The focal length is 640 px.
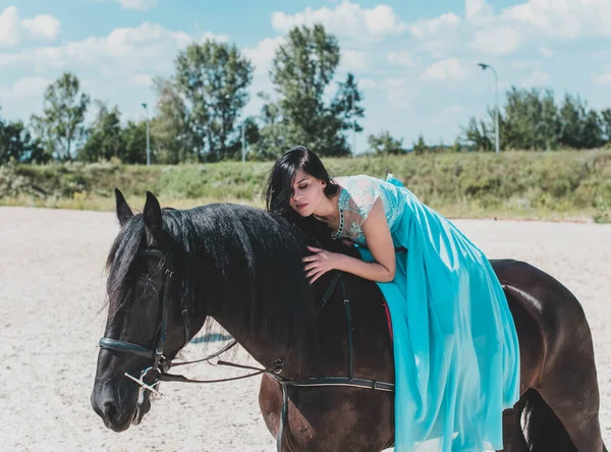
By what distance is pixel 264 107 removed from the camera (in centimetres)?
5809

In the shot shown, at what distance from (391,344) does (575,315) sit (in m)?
1.11

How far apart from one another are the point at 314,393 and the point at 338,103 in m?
51.6

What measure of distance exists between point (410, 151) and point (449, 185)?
1215 cm

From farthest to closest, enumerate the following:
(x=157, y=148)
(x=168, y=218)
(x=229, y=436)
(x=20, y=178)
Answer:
(x=157, y=148) → (x=20, y=178) → (x=229, y=436) → (x=168, y=218)

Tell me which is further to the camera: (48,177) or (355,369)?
(48,177)

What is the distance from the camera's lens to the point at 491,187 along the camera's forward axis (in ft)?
90.3

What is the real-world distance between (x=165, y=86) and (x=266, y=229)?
209ft

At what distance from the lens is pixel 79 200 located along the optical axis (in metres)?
30.5

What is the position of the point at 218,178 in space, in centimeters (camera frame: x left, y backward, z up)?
(527, -3881, 287)

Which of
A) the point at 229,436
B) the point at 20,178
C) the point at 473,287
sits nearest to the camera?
the point at 473,287

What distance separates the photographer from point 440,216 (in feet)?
10.3

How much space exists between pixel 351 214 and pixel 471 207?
901 inches

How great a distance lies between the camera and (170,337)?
2322 millimetres

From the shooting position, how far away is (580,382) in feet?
10.5

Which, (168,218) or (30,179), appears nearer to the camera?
(168,218)

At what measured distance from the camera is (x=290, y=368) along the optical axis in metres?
2.61

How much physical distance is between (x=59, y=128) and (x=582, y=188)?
51868 millimetres

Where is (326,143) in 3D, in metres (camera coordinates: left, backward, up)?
(-1.66, -51.09, 6.62)

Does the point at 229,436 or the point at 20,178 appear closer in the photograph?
the point at 229,436

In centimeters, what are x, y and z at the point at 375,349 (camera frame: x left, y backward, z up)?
(-29, -271, -52)

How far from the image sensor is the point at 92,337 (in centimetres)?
782

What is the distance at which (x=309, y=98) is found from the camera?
169 ft
